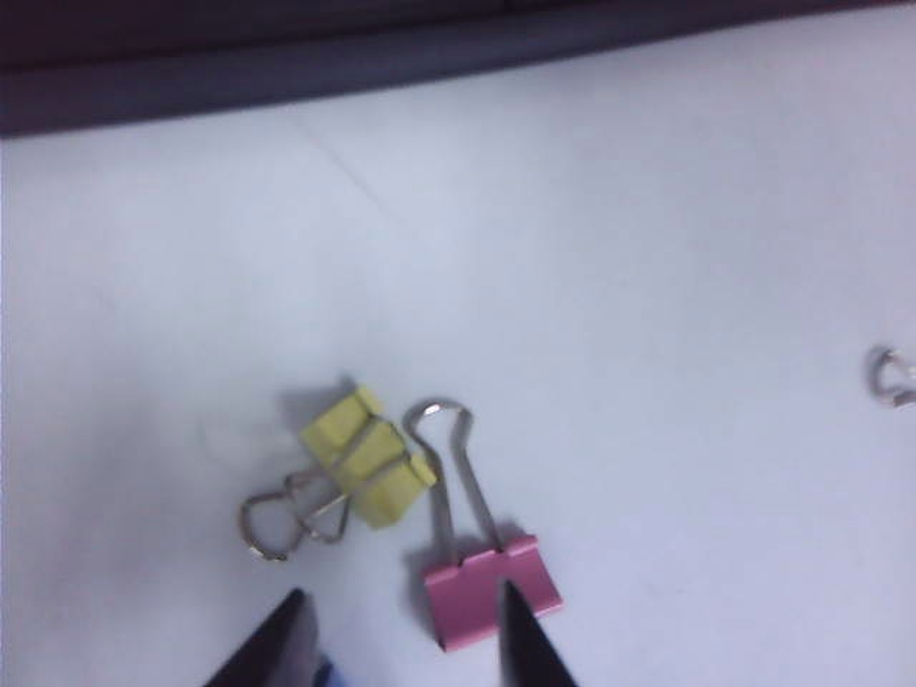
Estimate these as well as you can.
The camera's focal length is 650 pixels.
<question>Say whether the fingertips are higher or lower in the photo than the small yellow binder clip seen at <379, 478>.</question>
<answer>Lower</answer>
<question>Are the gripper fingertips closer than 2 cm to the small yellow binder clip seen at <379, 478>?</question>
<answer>No</answer>
